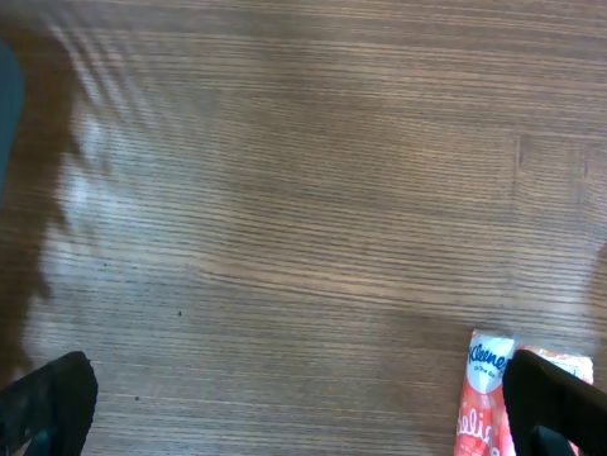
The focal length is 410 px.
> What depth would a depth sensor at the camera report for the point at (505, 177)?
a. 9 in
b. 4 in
a. 9 in
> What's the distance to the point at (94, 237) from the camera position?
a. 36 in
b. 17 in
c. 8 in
c. 8 in
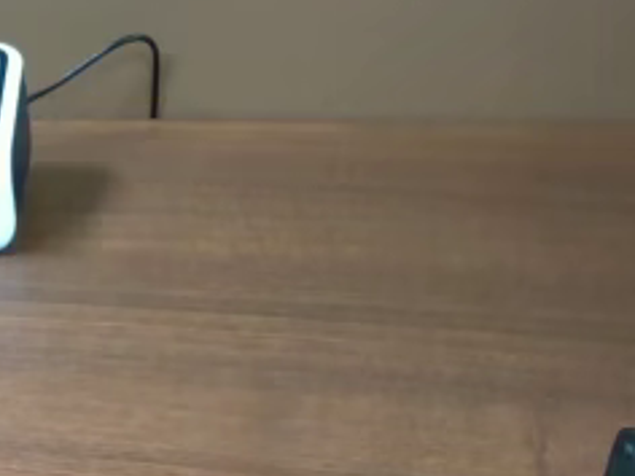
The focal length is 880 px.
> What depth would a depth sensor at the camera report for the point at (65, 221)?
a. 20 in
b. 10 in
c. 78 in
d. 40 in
a. 20 in
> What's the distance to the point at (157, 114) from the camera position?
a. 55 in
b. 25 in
b. 25 in
